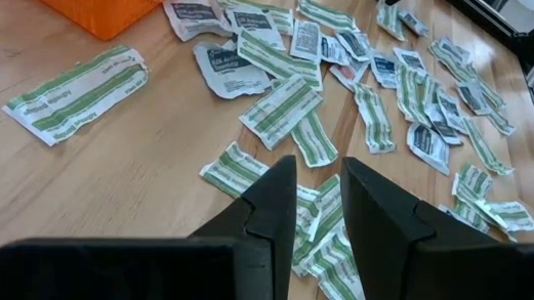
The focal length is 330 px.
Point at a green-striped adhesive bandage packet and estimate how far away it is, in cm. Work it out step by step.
Pixel: (66, 103)
Endpoints: (24, 126), (144, 65)
Size in the image = sqrt((144 - 24)^2 + (126 - 65)^2) = 135 px
Real size: about 8.1 cm
Depth = focal length * real size / size in the image = 330 * 8.1 / 135 = 19.8 cm
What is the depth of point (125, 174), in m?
0.192
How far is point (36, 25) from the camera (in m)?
0.216
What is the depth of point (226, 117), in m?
0.249
